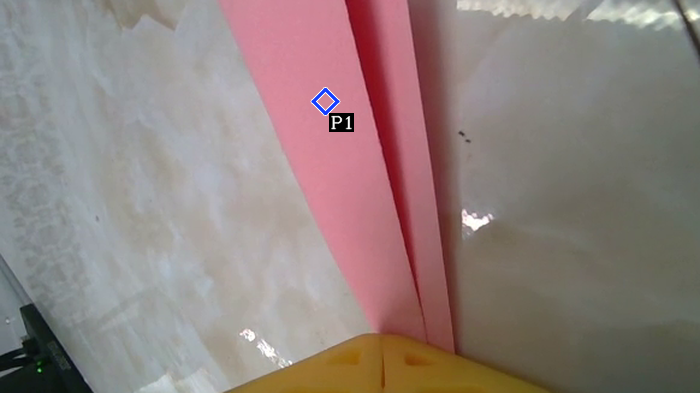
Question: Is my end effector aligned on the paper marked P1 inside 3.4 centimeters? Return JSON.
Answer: {"value": false}

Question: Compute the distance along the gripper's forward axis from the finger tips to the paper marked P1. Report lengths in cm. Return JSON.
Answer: {"value_cm": 1.3}

